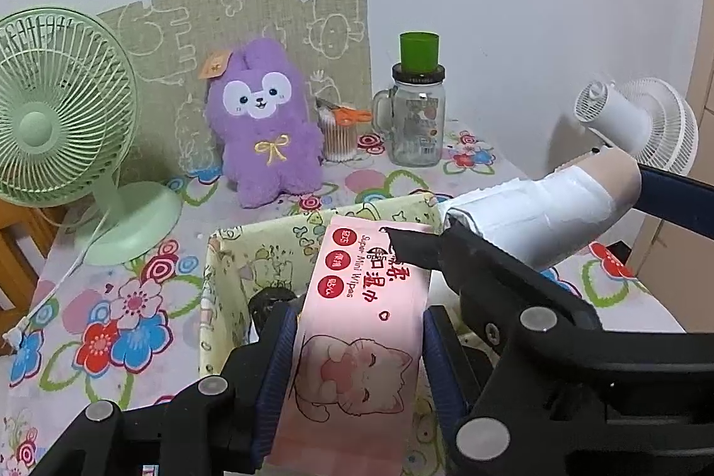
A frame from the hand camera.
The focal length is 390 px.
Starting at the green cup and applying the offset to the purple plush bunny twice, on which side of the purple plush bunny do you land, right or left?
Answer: Left
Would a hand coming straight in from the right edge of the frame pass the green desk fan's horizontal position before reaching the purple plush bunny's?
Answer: No
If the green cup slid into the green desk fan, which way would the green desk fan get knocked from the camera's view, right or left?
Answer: Left
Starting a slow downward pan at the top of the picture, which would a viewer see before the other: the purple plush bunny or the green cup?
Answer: The green cup
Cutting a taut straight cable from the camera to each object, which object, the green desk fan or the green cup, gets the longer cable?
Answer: The green cup
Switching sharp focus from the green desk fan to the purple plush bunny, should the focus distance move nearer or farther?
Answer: Farther
